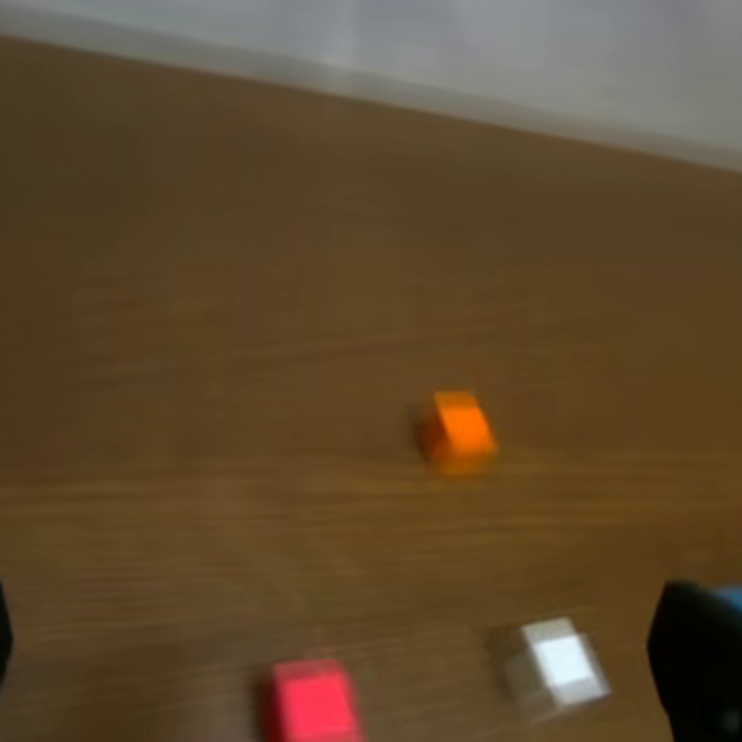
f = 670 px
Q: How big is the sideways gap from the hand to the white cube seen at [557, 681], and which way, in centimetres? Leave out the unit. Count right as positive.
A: 9.7
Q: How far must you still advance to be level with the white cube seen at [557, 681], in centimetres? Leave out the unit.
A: 14.1
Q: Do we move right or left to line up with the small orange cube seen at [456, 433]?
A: right
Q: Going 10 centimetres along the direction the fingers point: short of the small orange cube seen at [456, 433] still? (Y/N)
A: Y
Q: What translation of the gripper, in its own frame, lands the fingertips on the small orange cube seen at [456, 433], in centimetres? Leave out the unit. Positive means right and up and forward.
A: [5.6, -11.3, 23.6]
